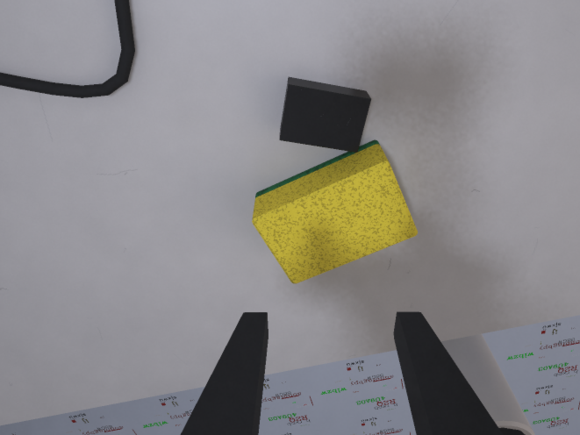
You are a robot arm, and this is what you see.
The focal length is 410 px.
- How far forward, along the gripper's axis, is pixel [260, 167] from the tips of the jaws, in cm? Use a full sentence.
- Along the tool axis, pixel [260, 167] sits beyond the tool tip by 15.5 cm.
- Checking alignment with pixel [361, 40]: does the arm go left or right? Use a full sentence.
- To bring the tool in line with pixel [361, 40], nudge it right.
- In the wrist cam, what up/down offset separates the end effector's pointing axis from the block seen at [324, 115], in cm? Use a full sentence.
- On the wrist cam picture, the block seen at [324, 115] is away from where the fingers aim, vertically, by 2.0 cm up.
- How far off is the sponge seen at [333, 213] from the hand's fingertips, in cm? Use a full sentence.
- The straight-line distance between the gripper tips and the sponge seen at [333, 213] is 12.6 cm.
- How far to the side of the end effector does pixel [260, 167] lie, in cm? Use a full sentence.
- The horizontal offset in the image from the tool tip to pixel [260, 167] is 3.8 cm left.
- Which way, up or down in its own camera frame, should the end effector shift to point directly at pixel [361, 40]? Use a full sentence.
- From the wrist cam's viewpoint, getting the tool on pixel [361, 40] means going up.
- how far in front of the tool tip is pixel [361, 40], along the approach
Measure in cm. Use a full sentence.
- Ignoring sideways offset, pixel [361, 40] is ahead of the fingertips along the approach axis by 15.6 cm.
